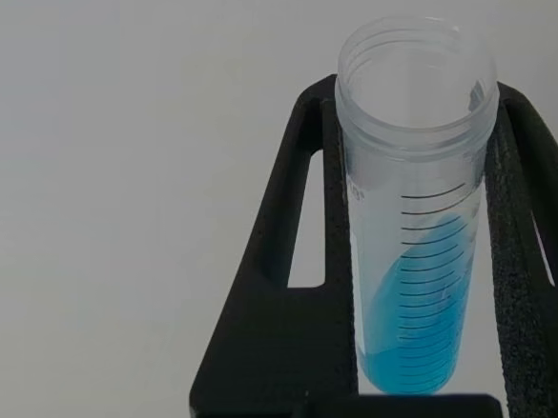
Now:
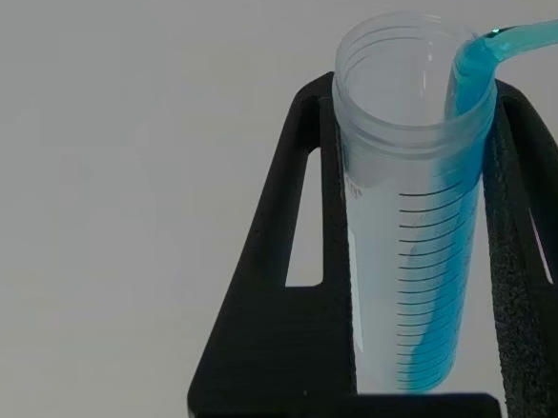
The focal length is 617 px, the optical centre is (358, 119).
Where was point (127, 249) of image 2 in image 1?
[126, 141]
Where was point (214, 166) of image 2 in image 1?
[240, 77]
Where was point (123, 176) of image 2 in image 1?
[139, 62]
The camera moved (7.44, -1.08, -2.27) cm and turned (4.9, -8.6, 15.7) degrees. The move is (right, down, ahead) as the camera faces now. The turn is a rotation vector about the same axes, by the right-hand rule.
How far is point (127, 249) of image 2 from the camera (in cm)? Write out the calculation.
Same point in image 1: (126, 141)
Lens distortion: small
Without the rotation = (126, 141) rotated by (-4.9, 8.6, -15.7) degrees = (245, 239)
Parallax in x = 245 − 127 = 118 px
Pixels from centre = 245 − 358 = -113 px
Depth = (focal length × move right − pixels from centre × move ahead) / parallax = (617 × 7.44 − (-113) × (-2.27)) / 118 = (4590.48 − 256.51) / 118 = 4333.97 / 118 = 36.7 cm
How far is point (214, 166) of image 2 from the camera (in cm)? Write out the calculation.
Same point in image 1: (240, 77)
Lens distortion: small
Without the rotation = (240, 77) rotated by (-4.9, 8.6, -15.7) degrees = (333, 150)
Parallax in x = 333 − 214 = 119 px
Pixels from centre = 333 − 358 = -25 px
Depth = (focal length × move right − pixels from centre × move ahead) / parallax = (617 × 7.44 − (-25) × (-2.27)) / 119 = (4590.48 − 56.75) / 119 = 4533.73 / 119 = 38.1 cm
